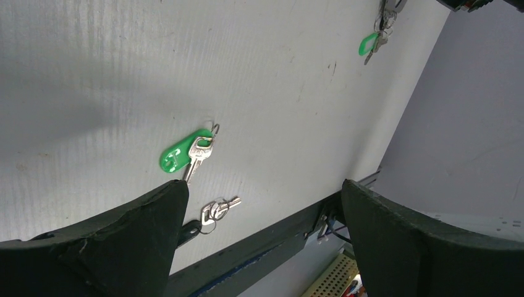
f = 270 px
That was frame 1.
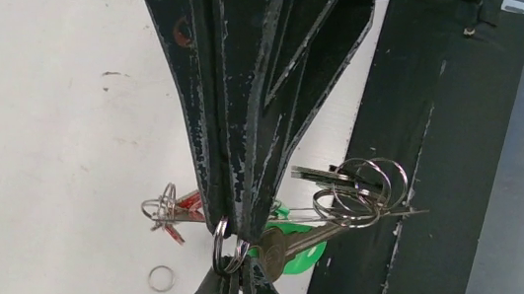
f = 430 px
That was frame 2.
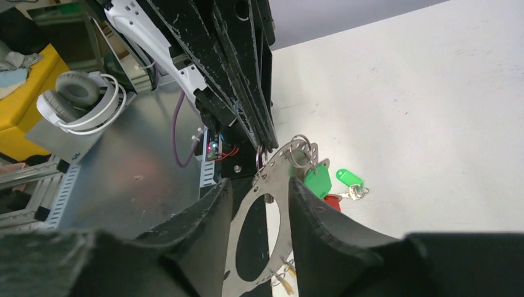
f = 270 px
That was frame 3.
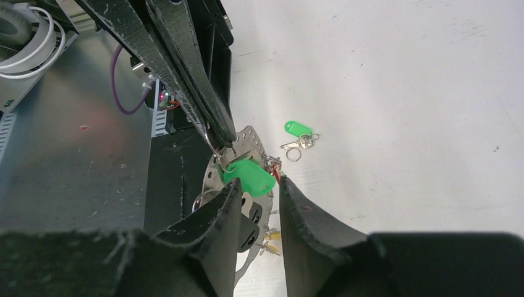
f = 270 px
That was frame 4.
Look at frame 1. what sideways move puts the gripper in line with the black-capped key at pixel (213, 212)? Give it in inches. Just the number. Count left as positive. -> +2.1
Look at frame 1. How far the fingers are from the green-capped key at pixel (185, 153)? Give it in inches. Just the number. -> 3.7
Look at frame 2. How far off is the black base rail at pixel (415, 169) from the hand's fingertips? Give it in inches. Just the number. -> 11.0
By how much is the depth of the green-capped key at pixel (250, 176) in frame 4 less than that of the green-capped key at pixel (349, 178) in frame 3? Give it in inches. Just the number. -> 10.7
